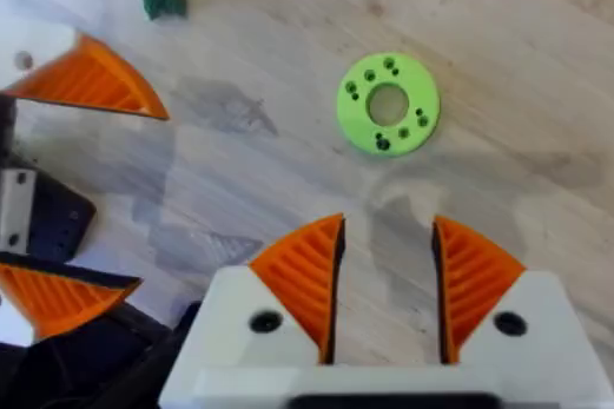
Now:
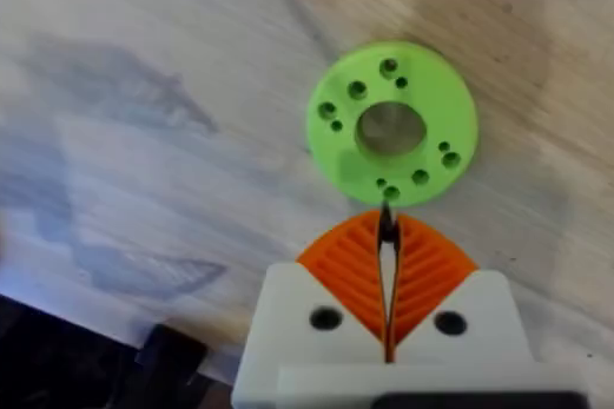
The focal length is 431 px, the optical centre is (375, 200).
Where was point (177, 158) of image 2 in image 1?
[247, 154]
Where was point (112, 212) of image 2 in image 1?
[191, 197]
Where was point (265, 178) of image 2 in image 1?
[303, 168]
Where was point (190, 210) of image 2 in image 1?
[247, 194]
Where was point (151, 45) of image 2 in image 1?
[249, 81]
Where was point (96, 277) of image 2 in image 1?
[161, 255]
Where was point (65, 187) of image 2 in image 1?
[165, 177]
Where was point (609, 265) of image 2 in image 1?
[542, 236]
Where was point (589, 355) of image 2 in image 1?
hidden
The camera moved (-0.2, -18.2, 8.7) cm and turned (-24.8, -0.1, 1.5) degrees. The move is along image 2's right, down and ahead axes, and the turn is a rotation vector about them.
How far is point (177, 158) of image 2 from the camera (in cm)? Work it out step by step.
In image 1: (247, 154)
Lens distortion: small
Without the rotation = (247, 154) rotated by (24.8, 0.1, -1.5) degrees = (224, -53)
Shift in y = -53 − 158 = -211 px
Pixels from centre = -53 − 200 = -253 px
Depth = (focal length × move down − pixels from centre × move ahead) ÷ shift = (431 × (-18.2) − (-253) × 8.7) ÷ (-211) = (-7844.2 − (-2201.1)) ÷ (-211) = -5643.1 ÷ (-211) = 26.7 cm
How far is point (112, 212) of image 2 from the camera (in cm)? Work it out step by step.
In image 1: (191, 197)
Lens distortion: small
Without the rotation = (191, 197) rotated by (24.8, 0.1, -1.5) degrees = (170, 3)
Shift in y = 3 − 212 = -209 px
Pixels from centre = 3 − 200 = -197 px
Depth = (focal length × move down − pixels from centre × move ahead) ÷ shift = (431 × (-18.2) − (-197) × 8.7) ÷ (-209) = (-7844.2 − (-1713.9)) ÷ (-209) = -6130.3 ÷ (-209) = 29.3 cm
